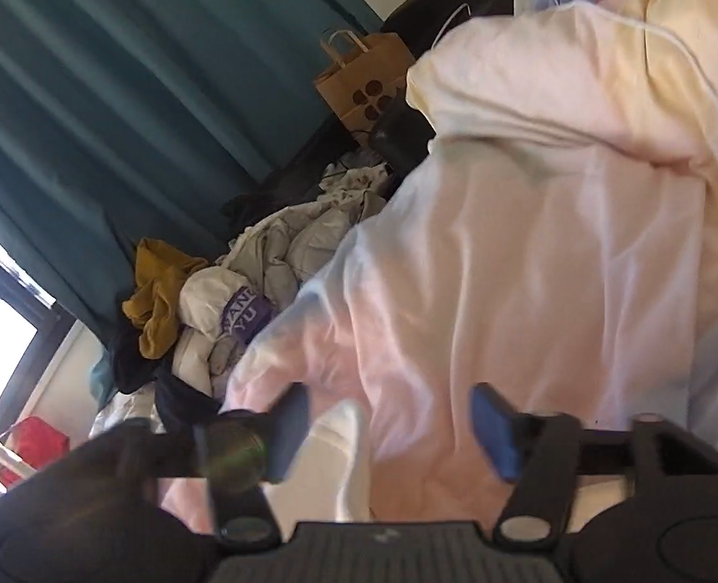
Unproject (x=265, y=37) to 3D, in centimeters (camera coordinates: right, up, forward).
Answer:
(-32.8, 85.5, 142.3)

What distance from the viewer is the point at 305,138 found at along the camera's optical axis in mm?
1503

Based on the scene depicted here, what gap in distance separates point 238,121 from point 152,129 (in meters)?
0.282

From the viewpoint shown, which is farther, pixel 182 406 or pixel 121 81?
pixel 121 81

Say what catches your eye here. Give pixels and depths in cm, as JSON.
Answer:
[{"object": "brown paper bag", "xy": [361, 76], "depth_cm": 126.7}]

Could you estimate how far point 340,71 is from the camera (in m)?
1.258

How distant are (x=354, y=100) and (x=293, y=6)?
509mm

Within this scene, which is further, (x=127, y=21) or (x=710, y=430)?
(x=127, y=21)

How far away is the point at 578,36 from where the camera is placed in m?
0.308

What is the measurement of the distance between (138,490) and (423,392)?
0.221m

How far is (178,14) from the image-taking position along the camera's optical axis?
4.215 ft

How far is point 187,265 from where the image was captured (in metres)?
1.108

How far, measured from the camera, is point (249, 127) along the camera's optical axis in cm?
143.2

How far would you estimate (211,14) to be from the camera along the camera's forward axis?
4.382 feet

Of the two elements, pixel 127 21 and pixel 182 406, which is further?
pixel 127 21

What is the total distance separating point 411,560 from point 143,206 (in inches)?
56.46

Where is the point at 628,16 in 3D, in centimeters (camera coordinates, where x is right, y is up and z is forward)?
(19.2, 19.9, 25.9)

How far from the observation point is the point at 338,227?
0.995 meters
